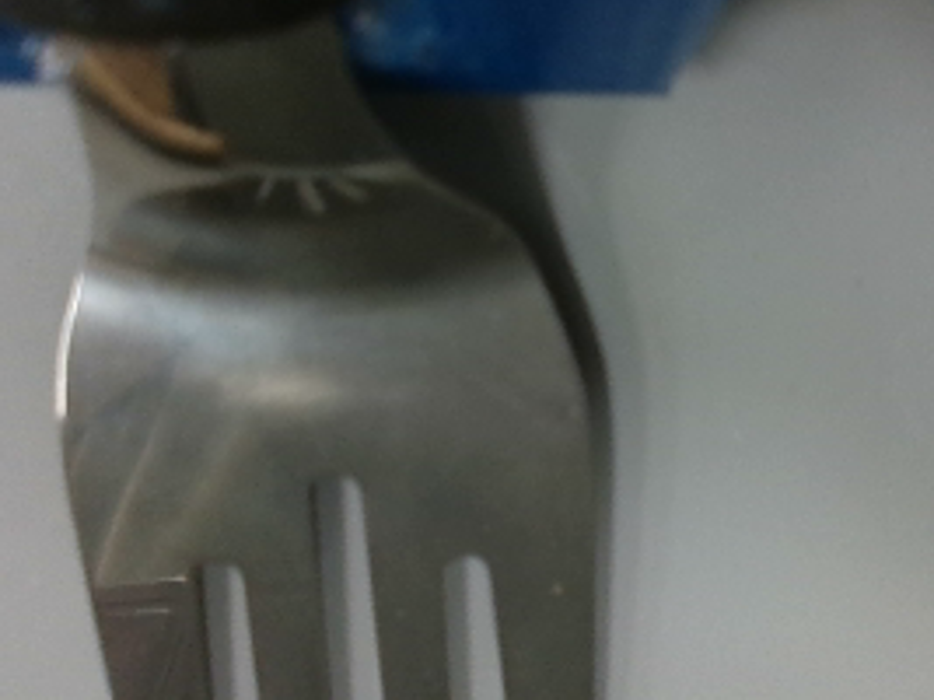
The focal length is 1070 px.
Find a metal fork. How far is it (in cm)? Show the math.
Location: (299, 316)
Endpoints: (64, 362), (571, 362)
Size in pixels = 571 - 64 = 507 px
Real size ≈ 3.7 cm
Depth = focal length · real size / size in pixels = 1070 · 3.7 / 507 = 7.8 cm
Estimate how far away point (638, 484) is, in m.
0.090
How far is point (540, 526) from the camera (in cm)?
8.8
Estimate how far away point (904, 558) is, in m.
0.093
